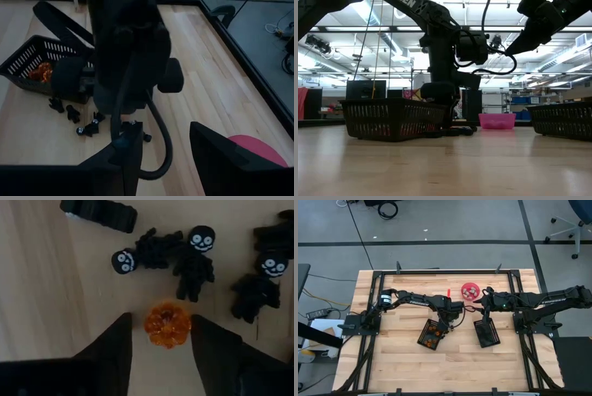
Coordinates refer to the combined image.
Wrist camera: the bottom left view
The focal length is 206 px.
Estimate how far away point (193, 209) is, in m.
0.093
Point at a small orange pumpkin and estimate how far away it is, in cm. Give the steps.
Pixel: (167, 325)
Edge pixels: (159, 345), (176, 304)
Size in the image = √((176 - 159)² + (345 - 304)²) = 44 px
Physical size ≈ 2.2 cm
Distance from the camera = focal length · physical size / size in the image = 206 · 2.2 / 44 = 10.3 cm
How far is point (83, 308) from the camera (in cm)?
10.8
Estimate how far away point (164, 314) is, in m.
0.101
